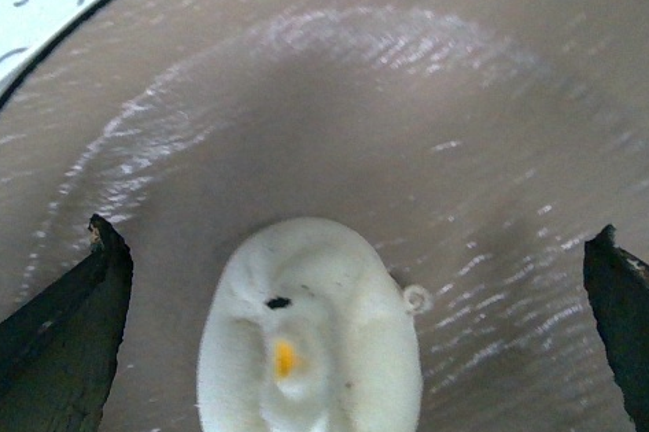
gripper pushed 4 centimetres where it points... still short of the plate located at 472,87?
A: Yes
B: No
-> A
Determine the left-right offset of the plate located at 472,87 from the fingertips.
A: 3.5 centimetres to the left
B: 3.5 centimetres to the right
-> B
